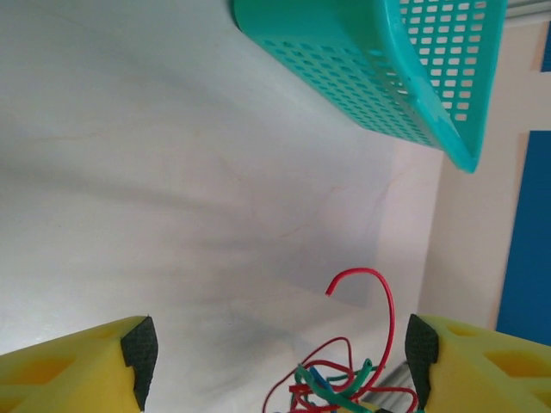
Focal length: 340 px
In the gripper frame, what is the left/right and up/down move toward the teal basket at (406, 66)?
1.9 inches to the right, 2.5 inches up

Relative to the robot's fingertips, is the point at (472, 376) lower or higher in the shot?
lower

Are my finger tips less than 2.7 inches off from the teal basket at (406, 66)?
no

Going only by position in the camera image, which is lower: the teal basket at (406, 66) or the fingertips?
the fingertips

